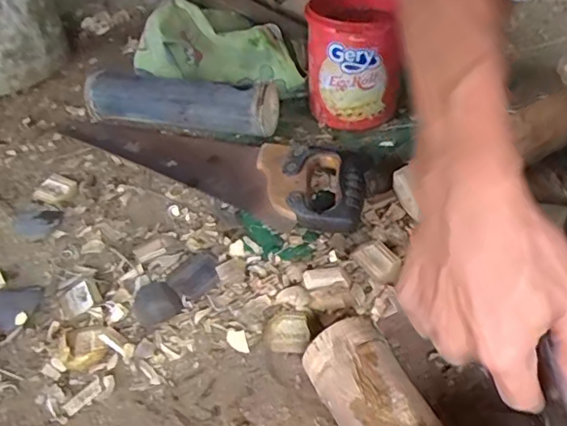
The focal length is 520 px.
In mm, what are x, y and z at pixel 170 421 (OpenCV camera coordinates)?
(-97, 178, 446)

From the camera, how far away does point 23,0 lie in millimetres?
801

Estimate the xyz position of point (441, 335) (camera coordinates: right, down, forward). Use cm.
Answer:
(8.6, 6.7, 28.4)

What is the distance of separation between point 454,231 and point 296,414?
258 millimetres

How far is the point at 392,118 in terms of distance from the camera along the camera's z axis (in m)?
0.76

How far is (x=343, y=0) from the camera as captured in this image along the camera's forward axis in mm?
732

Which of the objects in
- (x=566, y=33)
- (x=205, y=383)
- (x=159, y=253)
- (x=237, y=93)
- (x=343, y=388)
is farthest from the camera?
(x=566, y=33)

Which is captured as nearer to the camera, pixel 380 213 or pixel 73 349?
pixel 73 349

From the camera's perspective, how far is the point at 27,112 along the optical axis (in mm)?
814

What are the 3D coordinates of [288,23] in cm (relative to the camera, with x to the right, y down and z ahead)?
(0.8, -31.2, 86.2)

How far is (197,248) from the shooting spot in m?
0.58

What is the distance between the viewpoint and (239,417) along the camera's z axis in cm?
44.7

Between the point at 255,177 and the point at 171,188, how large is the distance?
0.358 ft

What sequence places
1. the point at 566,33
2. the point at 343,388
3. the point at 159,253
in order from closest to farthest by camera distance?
the point at 343,388 < the point at 159,253 < the point at 566,33

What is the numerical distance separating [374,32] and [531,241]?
0.46 meters

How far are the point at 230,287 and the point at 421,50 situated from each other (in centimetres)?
32.0

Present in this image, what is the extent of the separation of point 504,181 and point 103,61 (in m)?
0.81

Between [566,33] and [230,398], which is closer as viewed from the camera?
[230,398]

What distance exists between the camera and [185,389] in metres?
0.47

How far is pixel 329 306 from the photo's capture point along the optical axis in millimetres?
514

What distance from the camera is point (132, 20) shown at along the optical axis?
108.3cm

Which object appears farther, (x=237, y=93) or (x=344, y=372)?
(x=237, y=93)

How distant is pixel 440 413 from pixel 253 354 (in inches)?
6.76
